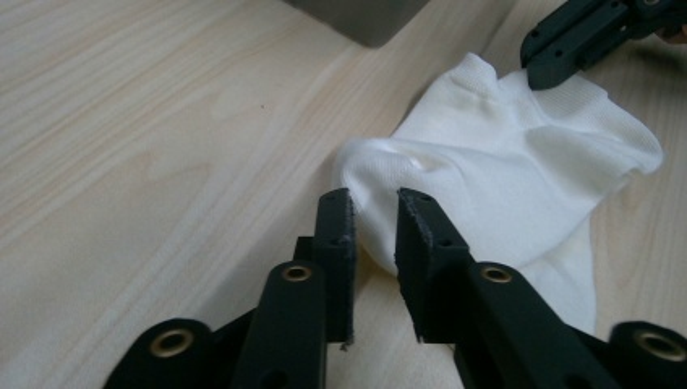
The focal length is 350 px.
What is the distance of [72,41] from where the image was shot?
0.503 ft

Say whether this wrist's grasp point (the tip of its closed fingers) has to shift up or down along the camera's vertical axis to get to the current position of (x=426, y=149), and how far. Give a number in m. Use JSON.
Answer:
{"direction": "up", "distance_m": 0.021}

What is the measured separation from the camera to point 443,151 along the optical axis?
11.7cm

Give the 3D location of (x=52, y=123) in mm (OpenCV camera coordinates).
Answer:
(-111, -27, 133)

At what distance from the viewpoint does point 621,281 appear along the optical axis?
0.147 m

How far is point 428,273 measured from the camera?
0.242 feet

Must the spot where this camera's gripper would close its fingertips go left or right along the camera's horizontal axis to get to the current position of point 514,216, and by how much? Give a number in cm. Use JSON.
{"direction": "right", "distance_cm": 4.2}

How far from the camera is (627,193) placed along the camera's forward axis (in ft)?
0.561

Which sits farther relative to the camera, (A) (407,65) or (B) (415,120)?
(A) (407,65)

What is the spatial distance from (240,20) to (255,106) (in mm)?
57

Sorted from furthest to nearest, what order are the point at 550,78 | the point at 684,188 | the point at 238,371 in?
the point at 684,188 > the point at 550,78 > the point at 238,371

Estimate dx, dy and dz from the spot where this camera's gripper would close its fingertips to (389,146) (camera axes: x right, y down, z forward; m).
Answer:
(0.005, -0.022, 0.001)

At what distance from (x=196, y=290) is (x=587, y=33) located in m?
0.182

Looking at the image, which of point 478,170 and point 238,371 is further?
point 478,170

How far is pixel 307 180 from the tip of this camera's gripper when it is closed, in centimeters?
4.1

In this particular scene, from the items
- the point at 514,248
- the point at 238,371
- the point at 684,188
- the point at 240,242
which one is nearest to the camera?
the point at 238,371

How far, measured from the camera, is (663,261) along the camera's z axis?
0.510 ft

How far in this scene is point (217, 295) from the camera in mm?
116

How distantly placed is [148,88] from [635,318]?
22.3 centimetres

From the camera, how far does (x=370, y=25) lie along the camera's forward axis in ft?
0.569

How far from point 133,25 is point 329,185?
122 millimetres

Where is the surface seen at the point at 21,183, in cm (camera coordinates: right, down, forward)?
(-11.2, -0.3, 12.1)

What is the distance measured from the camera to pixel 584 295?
0.456 ft

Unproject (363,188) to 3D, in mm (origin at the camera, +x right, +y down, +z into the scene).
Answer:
(7, -2, 108)

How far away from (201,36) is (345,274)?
0.488ft

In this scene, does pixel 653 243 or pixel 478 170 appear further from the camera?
pixel 653 243

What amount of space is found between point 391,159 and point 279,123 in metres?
0.067
